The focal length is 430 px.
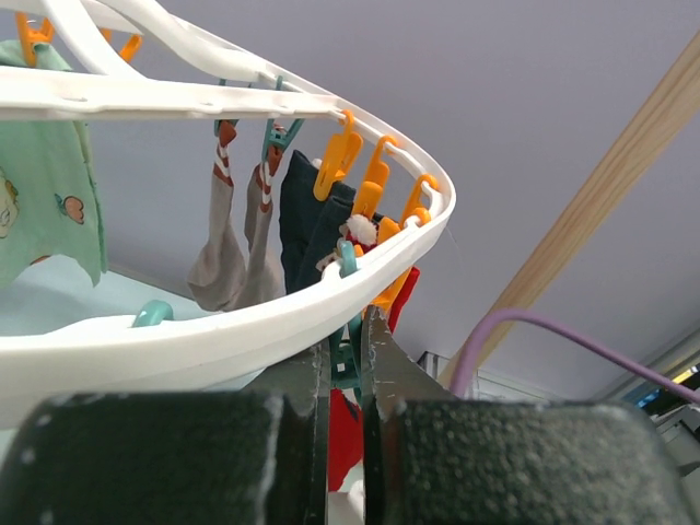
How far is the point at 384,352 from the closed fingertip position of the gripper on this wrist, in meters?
0.05

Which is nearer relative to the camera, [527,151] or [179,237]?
[527,151]

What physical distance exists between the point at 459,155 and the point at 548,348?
13.83 inches

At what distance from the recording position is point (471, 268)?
582mm

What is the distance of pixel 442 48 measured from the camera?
1.370 ft

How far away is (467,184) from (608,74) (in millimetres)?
169

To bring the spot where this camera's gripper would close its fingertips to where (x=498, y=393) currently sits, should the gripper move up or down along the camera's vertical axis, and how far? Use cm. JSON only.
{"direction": "down", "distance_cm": 20.0}

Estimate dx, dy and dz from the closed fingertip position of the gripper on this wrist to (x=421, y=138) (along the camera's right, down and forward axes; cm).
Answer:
(7.4, -14.9, 32.6)

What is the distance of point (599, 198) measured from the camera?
270 millimetres

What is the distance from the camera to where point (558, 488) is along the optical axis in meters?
0.03

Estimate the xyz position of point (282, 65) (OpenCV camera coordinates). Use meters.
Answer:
(-0.075, -0.197, 0.442)

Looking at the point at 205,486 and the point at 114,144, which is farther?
the point at 114,144

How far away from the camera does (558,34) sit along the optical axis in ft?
1.31

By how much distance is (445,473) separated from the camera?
0.03 m

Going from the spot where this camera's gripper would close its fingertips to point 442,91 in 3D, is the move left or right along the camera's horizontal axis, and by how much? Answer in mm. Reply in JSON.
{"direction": "right", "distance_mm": 90}

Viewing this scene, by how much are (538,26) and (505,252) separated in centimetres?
26.1

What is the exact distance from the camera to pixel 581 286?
0.57m

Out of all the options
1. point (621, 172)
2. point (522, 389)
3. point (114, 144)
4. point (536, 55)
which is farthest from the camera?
point (522, 389)

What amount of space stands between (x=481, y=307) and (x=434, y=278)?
8.9 centimetres

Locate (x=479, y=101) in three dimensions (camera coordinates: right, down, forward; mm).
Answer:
(127, -160, 444)

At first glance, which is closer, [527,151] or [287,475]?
[287,475]

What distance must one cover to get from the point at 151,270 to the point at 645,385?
2.503ft

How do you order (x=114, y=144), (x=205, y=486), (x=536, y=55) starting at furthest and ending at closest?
(x=114, y=144) > (x=536, y=55) > (x=205, y=486)

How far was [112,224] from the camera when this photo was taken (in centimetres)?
59.6

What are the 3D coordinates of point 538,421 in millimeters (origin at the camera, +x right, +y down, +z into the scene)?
(14, 13, 34)

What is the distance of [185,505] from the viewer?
0.098 ft

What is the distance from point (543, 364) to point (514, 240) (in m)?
0.25
